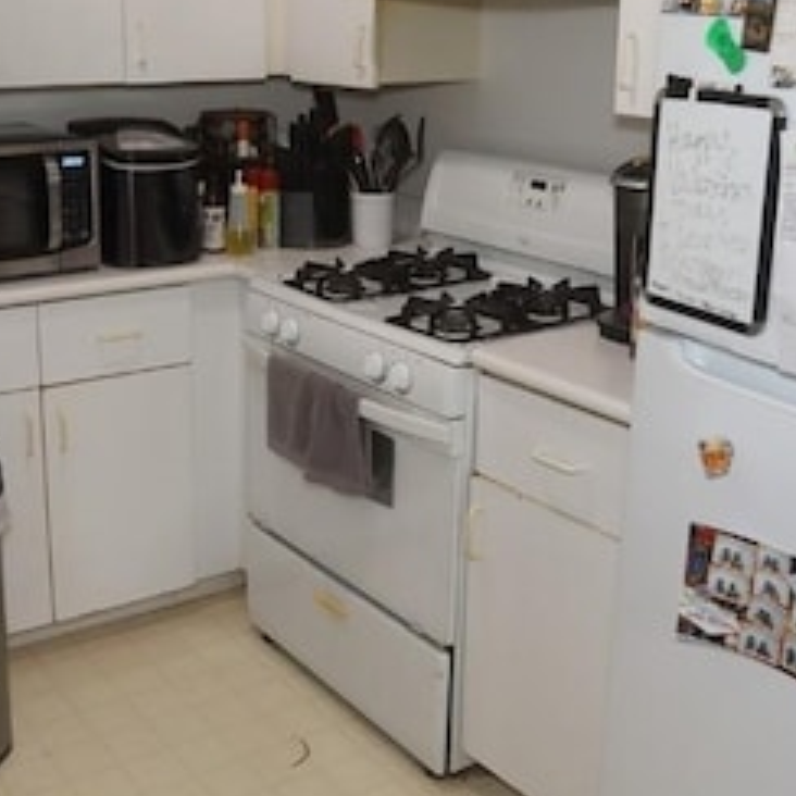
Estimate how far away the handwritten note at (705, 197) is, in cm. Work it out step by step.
Edges: (722, 91), (704, 323)
Actual span ≈ 29.9 cm
Apparent span = sqrt((722 - 704)^2 + (323 - 91)^2) = 233 px
Focal length ≈ 1230 px
Distance = focal length * actual span / apparent span = 1230 * 29.9 / 233 = 157.8 cm
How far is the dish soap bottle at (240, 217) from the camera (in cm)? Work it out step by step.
Edges: (242, 169), (241, 256)
Actual span ≈ 22.4 cm
Apparent span = sqrt((242 - 241)^2 + (256 - 169)^2) = 87 px
Distance = focal length * actual span / apparent span = 1230 * 22.4 / 87 = 316.7 cm
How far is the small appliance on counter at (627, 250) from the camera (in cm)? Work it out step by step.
Edges: (632, 158), (617, 343)
Actual span ≈ 36.2 cm
Apparent span = sqrt((632 - 617)^2 + (343 - 158)^2) = 186 px
Distance = focal length * actual span / apparent span = 1230 * 36.2 / 186 = 239.4 cm
